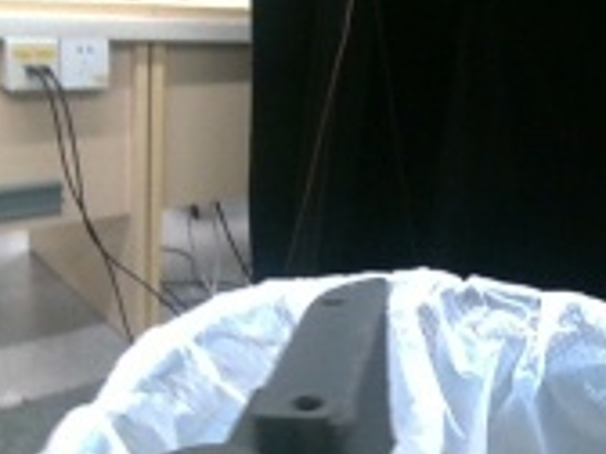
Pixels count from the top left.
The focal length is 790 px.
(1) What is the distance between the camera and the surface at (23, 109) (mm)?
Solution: 1456 millimeters
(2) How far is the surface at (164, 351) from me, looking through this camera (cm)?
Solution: 23.2 centimeters
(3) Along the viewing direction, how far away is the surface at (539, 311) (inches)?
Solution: 11.1 inches
